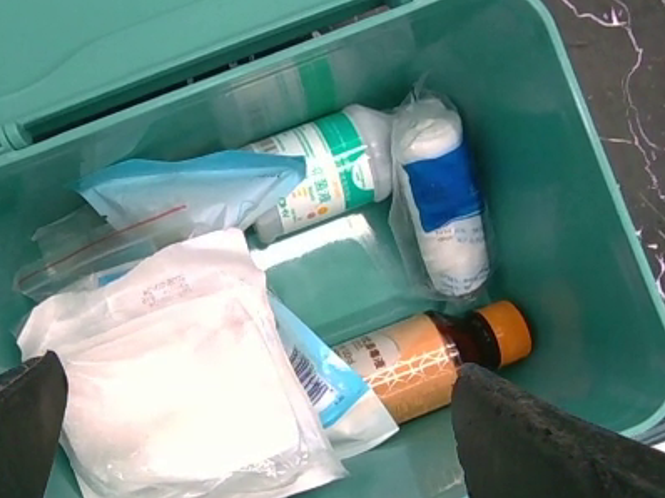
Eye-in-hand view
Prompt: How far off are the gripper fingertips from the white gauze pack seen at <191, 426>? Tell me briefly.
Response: That's about 3.5 inches.

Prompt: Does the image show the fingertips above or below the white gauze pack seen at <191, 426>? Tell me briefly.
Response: In the image, the fingertips are above the white gauze pack seen at <191, 426>.

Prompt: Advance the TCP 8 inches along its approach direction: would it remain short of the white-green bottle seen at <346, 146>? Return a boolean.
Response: False

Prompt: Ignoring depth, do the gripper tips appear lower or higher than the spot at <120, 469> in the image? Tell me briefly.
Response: The gripper tips are higher in the image.

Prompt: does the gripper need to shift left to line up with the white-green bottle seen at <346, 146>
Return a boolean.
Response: False

